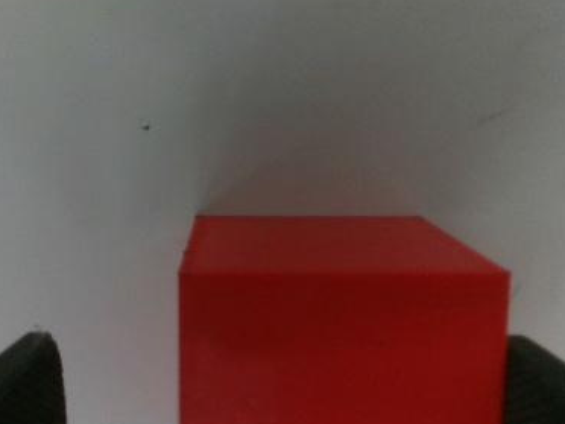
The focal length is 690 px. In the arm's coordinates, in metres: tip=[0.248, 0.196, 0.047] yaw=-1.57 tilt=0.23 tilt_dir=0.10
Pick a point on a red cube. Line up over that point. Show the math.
Red cube: at (339, 347)
Spot straight below the gripper: (272, 391)
Error right in the image ≈ 0.010 m
Error up in the image ≈ 0.011 m
Image right, in the arm's axes = (cos(yaw), sin(yaw)) = (cos(-1.57), sin(-1.57)) = (0.001, -1.000)
Image up, in the arm's axes = (-sin(yaw), cos(yaw)) = (1.000, 0.001)
Move = error right × image right + error up × image up = 0.010 × (0.001, -1.000) + 0.011 × (1.000, 0.001) = (0.011, -0.010) m
New position = tip + move = (0.248, 0.196) + (0.011, -0.010) = (0.259, 0.186) m
Distance to move = √(0.011² + (-0.010)²) = 0.015 m
Lined up before moving (within 0.02 m)? 0.015 < 0.02, so yes
